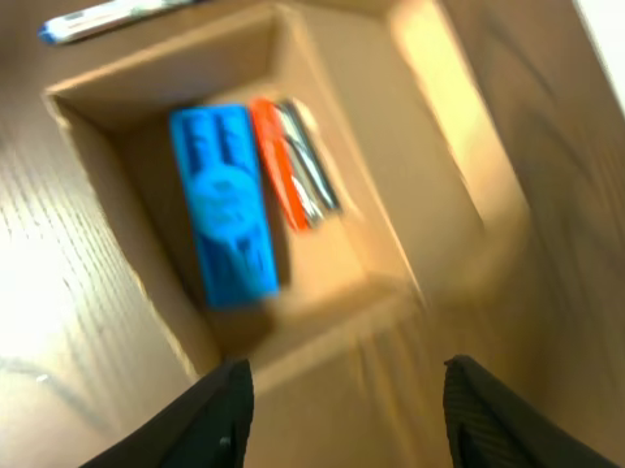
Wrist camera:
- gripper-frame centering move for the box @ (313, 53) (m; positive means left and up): (0.020, 0.064)
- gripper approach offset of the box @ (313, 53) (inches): 7.7
